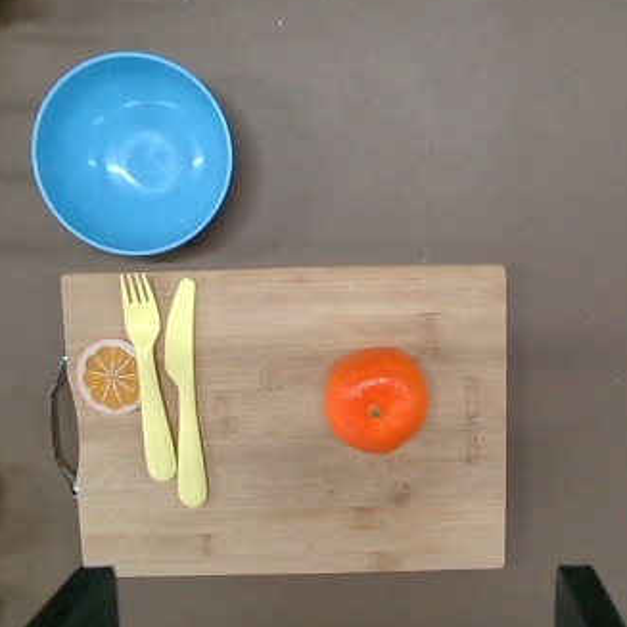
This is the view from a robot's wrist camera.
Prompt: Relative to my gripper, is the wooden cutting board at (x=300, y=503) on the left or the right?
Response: left

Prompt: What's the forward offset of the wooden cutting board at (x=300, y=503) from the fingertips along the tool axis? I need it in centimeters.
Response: 39.6

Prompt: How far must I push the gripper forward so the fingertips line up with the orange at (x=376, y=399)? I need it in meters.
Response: 0.334

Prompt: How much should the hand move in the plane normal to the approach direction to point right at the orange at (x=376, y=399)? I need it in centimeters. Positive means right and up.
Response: (0.4, -3.3)

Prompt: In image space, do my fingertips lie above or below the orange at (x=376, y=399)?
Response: below

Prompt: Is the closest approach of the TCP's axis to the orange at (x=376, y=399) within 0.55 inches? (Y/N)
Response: N

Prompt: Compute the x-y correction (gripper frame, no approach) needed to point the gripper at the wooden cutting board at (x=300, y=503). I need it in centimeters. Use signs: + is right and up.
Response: (-5.6, -12.8)

